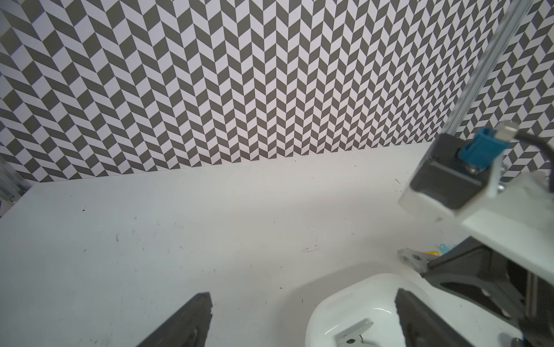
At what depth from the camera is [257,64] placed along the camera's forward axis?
1.383ft

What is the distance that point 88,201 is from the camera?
0.383 metres

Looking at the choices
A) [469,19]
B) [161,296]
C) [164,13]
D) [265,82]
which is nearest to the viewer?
[161,296]

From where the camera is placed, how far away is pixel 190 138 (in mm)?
459

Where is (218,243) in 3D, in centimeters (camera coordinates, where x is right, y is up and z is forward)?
(-12.5, -9.9, 33.5)

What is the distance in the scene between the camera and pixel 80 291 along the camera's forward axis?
0.266 meters

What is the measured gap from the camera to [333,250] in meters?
0.346

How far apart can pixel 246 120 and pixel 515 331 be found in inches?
23.14

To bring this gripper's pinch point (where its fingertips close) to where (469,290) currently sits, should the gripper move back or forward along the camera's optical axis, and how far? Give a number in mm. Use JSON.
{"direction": "forward", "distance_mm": 73}

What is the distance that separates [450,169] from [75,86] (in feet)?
1.809

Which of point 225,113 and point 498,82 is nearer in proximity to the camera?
point 225,113

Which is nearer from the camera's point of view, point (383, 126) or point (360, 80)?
point (360, 80)

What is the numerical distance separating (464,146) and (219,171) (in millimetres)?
459

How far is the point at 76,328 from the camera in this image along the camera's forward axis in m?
0.238

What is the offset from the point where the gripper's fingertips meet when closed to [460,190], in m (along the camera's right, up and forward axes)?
(0.098, 0.047, 0.018)

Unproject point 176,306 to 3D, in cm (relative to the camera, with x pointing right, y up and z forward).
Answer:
(-15.6, -15.6, 26.3)

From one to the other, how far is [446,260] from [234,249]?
28.7 centimetres

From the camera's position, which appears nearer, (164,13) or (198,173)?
(164,13)

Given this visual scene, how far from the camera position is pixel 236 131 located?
0.489 metres

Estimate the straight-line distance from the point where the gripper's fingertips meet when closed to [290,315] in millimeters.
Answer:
208

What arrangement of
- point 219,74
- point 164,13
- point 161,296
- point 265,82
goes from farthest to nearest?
point 265,82, point 219,74, point 164,13, point 161,296

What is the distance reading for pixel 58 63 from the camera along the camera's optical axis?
324 mm

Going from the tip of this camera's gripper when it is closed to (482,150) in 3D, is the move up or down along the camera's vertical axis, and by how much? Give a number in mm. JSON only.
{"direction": "up", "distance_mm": 67}

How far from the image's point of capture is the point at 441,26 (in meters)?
0.500

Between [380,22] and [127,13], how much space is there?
0.504 metres

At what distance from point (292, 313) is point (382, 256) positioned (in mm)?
185

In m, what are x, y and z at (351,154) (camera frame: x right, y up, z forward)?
(0.186, 0.081, 0.592)
